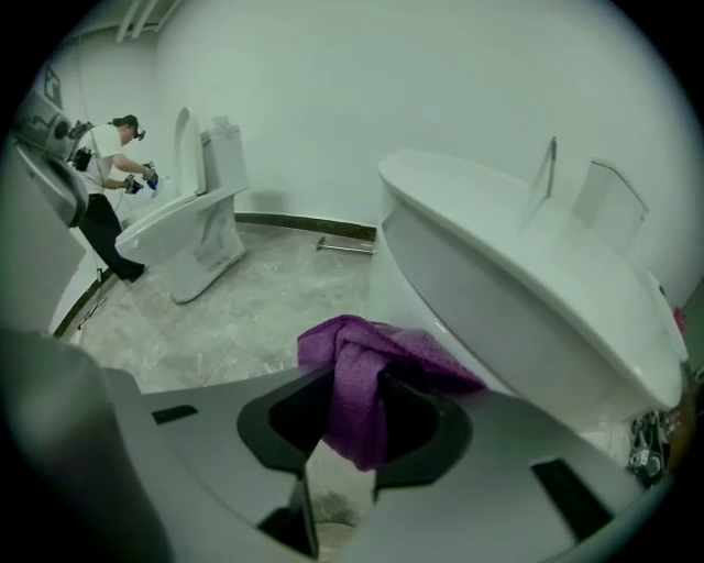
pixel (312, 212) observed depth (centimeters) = 105.0
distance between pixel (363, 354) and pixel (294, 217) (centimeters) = 121.1
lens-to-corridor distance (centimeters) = Can't see any corridor
